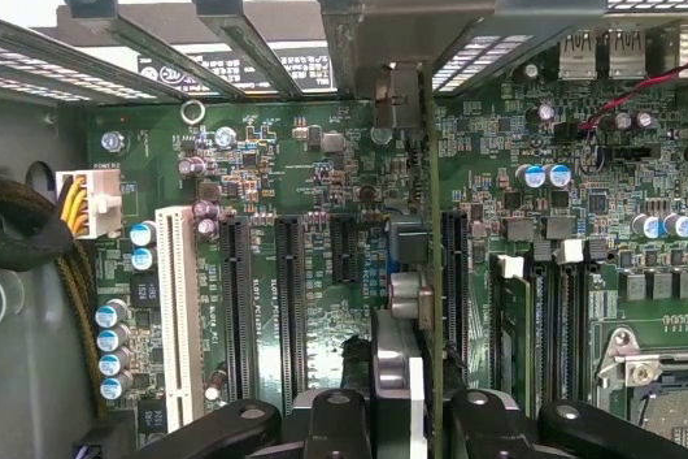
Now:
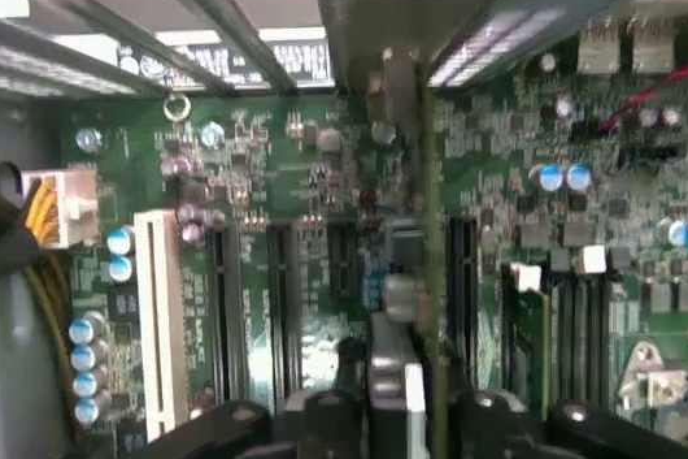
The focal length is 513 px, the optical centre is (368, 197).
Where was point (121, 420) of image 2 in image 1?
[141, 398]
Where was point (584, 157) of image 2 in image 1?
[567, 157]
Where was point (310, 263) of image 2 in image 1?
[315, 254]
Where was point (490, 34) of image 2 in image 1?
[472, 50]
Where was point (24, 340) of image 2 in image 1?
[55, 322]
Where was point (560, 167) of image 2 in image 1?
[543, 166]
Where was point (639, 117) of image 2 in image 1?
[615, 120]
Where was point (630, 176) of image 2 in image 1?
[608, 174]
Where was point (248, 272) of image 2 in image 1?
[258, 262]
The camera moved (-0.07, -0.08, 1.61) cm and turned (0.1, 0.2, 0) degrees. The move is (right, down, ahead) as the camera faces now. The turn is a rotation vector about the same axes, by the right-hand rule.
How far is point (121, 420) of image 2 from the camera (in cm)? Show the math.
Same point in image 1: (141, 398)
Lens distortion: small
With the camera's turn undone = (141, 398) rotated by (-0.1, -0.2, 0) degrees = (139, 399)
Parallax in y = 399 − 420 = -21 px
Pixels from centre = 399 − 197 = 202 px
Depth = (focal length × move down − pixels from centre × move ahead) ÷ parallax = (513 × (-0.08) − 202 × 1.61) ÷ (-21) = (-41.04 − 325.22) ÷ (-21) = -366.26 ÷ (-21) = 17.4 cm
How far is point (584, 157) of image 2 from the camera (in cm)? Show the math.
Same point in image 1: (567, 157)
Lens distortion: small
With the camera's turn undone = (567, 157) rotated by (-0.1, -0.2, 0) degrees = (565, 158)
Parallax in x = 565 − 584 = -19 px
Pixels from centre = 565 − 368 = 197 px
Depth = (focal length × move right − pixels from centre × move ahead) ÷ parallax = (513 × (-0.07) − 197 × 1.61) ÷ (-19) = (-35.91 − 317.17) ÷ (-19) = -353.08 ÷ (-19) = 18.6 cm
